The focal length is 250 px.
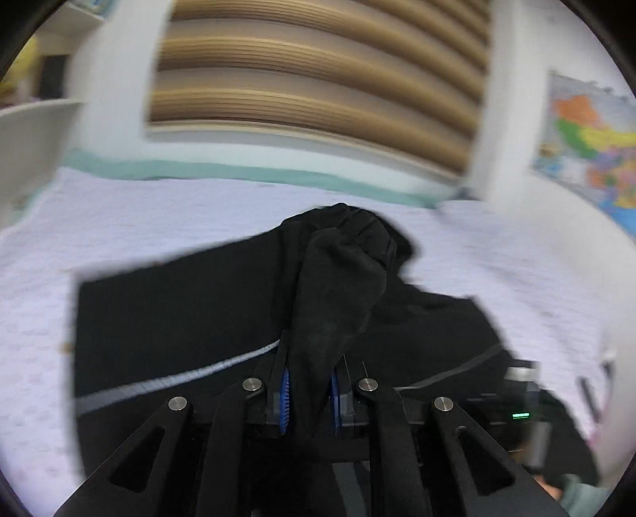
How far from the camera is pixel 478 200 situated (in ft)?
3.192

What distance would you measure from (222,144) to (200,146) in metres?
0.079

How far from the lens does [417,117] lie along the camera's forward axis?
0.787m

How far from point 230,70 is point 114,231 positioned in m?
0.597

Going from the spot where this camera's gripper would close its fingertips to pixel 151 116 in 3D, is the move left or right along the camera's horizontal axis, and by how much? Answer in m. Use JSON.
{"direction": "left", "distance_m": 0.545}

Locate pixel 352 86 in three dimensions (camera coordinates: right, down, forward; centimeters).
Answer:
(13.5, -65.1, 67.6)

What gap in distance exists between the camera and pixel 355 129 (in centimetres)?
78.3

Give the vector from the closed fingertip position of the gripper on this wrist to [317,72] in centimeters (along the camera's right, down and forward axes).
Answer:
(1.1, -70.3, 49.2)

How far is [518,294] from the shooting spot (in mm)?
628

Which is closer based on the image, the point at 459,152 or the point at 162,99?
the point at 162,99

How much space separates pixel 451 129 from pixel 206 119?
99.3 centimetres

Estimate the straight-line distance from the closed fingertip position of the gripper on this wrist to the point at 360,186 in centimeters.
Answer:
91.4

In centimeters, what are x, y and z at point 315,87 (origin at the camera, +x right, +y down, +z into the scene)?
(0.7, -62.3, 66.0)

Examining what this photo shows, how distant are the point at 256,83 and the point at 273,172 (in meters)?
0.340

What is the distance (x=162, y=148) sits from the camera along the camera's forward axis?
25.95 inches

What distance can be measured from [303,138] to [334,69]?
11.19 inches

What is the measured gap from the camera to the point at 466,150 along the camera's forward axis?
910mm

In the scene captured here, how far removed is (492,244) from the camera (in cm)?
80.4

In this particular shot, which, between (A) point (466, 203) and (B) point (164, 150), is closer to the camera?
(B) point (164, 150)

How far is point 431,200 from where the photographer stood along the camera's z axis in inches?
41.91

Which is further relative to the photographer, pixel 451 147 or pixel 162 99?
pixel 451 147

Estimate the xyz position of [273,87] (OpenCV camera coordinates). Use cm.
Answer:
(-13.1, -60.4, 63.1)

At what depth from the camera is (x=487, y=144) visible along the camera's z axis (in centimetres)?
85.1

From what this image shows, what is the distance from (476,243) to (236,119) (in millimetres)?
994
